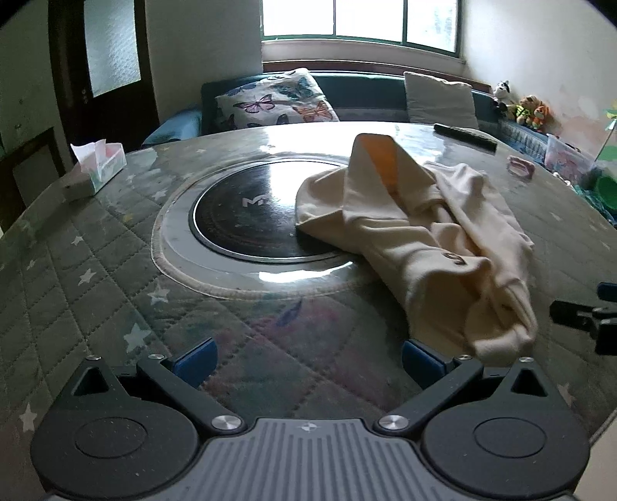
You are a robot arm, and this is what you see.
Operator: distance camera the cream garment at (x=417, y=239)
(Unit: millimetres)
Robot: 208 millimetres
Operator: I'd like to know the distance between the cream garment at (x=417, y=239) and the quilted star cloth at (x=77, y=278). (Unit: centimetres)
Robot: 33.1 centimetres
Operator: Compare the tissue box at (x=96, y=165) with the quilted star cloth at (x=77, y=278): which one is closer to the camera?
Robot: the quilted star cloth
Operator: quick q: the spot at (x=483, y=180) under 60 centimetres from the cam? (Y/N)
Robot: Y
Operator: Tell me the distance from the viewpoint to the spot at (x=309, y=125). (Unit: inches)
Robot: 22.8 inches
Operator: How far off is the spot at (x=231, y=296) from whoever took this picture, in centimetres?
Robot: 21.6 centimetres
